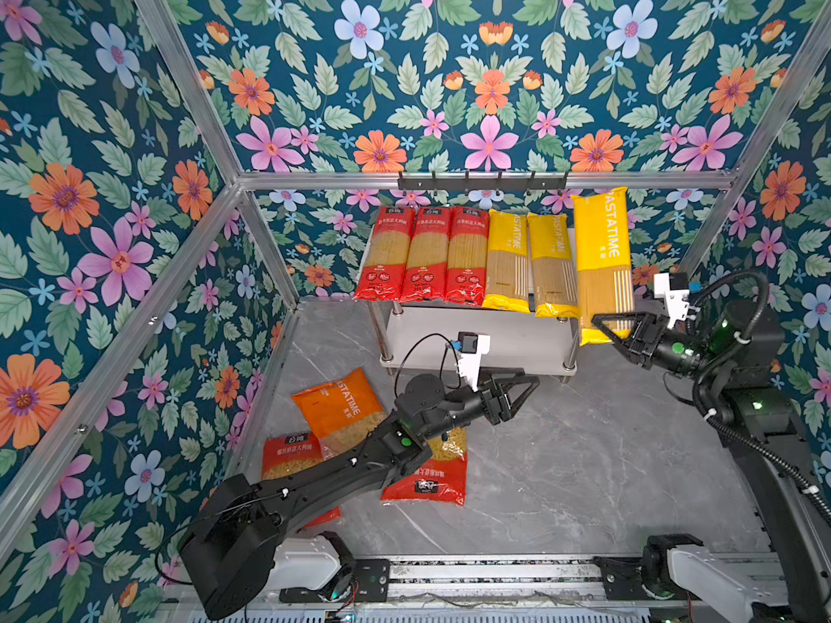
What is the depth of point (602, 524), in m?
0.825
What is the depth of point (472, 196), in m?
1.005
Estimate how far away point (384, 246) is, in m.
0.810
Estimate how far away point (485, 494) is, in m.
0.863
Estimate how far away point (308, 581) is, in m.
0.606
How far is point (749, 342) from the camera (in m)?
0.466
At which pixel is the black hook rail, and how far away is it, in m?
(434, 185), 0.938 m
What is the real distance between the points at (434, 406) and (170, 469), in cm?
60.5
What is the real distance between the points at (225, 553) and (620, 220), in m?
0.702
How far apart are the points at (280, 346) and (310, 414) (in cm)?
34.5
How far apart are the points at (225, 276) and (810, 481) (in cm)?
112.3
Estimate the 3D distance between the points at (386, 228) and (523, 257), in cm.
30.0
